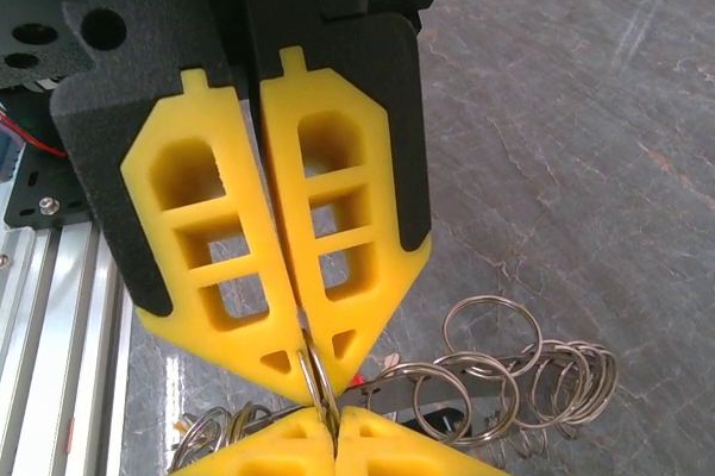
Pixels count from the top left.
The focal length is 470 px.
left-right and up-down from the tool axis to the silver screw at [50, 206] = Left: 21 centimeters; down: 4 centimeters.
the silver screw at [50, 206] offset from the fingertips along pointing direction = 25 centimeters.
